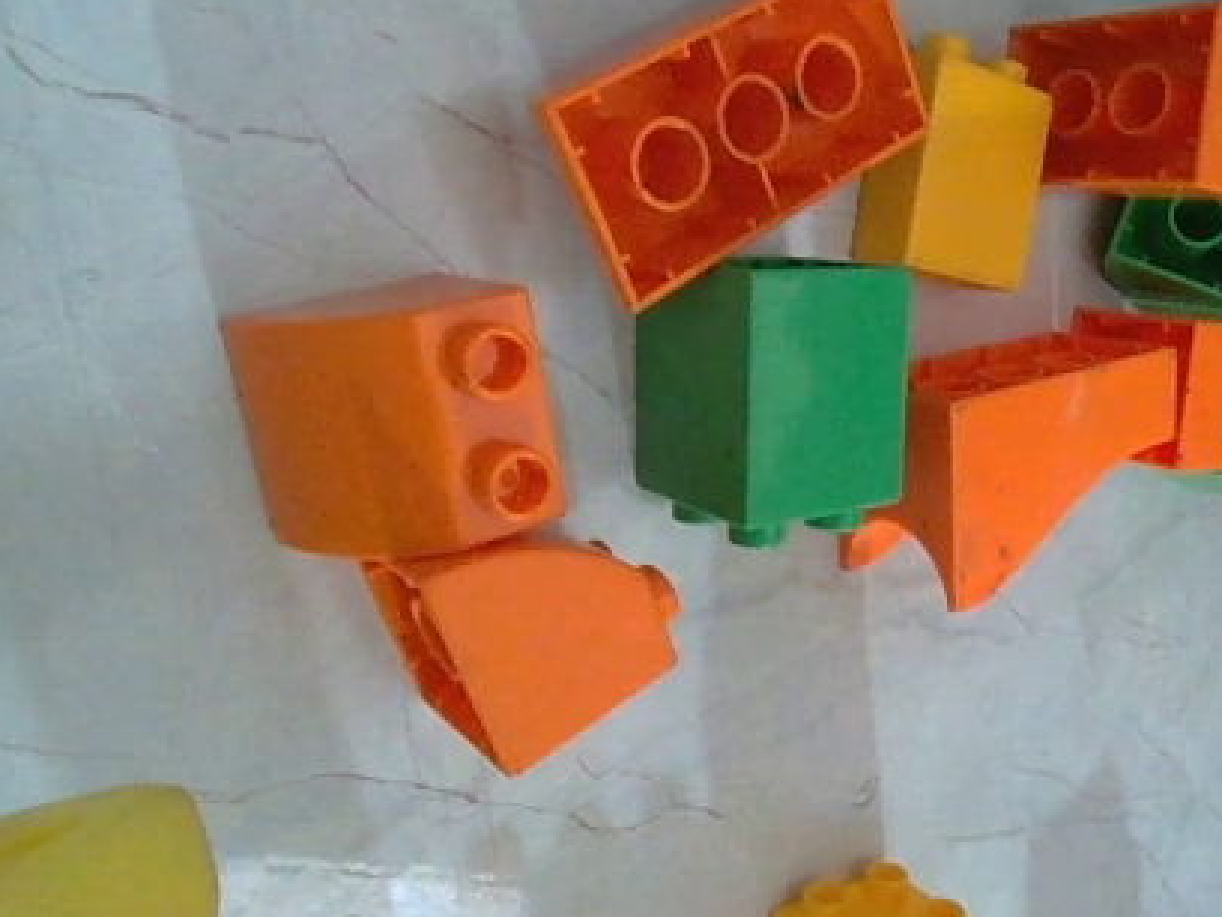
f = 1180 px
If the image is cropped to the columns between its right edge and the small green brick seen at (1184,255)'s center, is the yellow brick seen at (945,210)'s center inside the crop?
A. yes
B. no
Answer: B
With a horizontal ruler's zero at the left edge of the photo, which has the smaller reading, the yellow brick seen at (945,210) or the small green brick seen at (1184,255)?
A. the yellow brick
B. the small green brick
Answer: A
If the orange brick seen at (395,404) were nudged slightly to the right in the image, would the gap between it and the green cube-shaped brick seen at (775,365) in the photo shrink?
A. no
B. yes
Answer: B
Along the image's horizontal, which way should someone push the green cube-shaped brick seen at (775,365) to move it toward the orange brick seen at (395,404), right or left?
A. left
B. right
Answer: A
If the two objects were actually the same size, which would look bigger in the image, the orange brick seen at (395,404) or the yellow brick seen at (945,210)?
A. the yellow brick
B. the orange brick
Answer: B
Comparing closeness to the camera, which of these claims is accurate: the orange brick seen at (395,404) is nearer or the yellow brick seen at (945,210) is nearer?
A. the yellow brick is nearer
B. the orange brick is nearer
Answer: B
